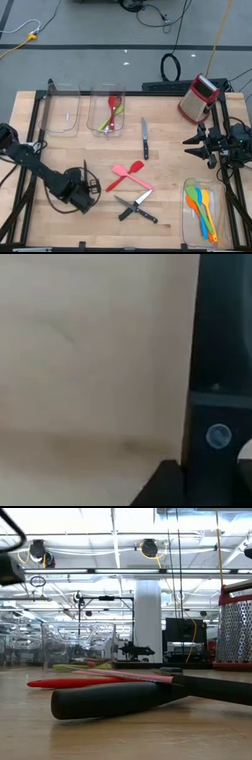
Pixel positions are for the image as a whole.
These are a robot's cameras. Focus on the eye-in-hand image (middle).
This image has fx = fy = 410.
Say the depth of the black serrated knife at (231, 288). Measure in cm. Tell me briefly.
Roughly 9.7cm from the viewpoint.

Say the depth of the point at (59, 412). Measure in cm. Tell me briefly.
12.4cm.

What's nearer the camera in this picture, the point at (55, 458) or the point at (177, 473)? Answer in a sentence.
It's the point at (177, 473).

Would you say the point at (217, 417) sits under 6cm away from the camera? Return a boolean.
false

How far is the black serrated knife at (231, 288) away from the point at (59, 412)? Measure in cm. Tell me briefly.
Just about 6.2cm.

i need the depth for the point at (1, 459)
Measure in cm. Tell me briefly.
12.4cm.

